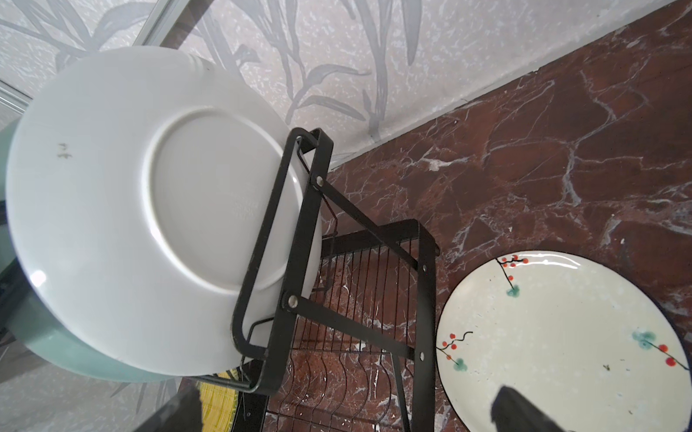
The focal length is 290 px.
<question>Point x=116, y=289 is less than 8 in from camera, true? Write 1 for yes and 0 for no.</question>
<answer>1</answer>
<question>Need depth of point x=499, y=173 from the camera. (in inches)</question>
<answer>16</answer>
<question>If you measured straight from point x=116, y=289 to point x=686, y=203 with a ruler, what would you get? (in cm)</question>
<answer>45</answer>
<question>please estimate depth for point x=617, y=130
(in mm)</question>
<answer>343</answer>
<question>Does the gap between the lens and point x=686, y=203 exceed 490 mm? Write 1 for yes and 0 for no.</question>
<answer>0</answer>
